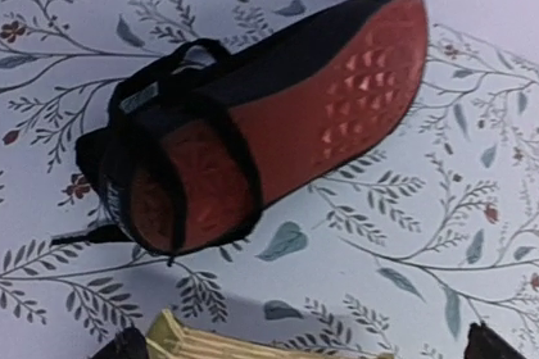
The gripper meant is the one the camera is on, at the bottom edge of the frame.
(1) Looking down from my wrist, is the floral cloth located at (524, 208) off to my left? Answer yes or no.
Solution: no
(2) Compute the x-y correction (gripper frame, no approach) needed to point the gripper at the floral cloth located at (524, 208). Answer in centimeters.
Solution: Go 18.4 centimeters right and 11.6 centimeters down.
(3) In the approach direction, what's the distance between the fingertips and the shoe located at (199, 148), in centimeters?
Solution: About 9.2 centimeters, forward only.
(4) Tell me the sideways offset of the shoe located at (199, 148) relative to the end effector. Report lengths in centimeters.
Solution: It comes to 4.4 centimeters left.
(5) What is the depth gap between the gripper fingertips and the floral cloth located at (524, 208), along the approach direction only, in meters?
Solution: Roughly 0.215 meters ahead of the tips.
